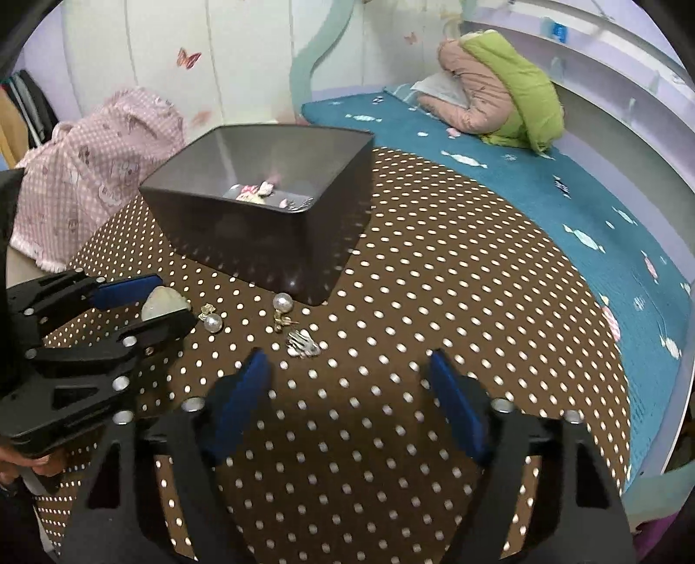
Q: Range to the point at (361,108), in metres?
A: 1.136 m.
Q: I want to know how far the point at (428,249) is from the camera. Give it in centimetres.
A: 18.3 cm.
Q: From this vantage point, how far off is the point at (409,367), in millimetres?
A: 133 mm.
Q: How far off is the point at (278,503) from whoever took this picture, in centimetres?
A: 9.1 cm.
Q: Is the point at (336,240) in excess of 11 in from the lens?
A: No.
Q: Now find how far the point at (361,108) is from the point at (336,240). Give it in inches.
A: 51.4 in.
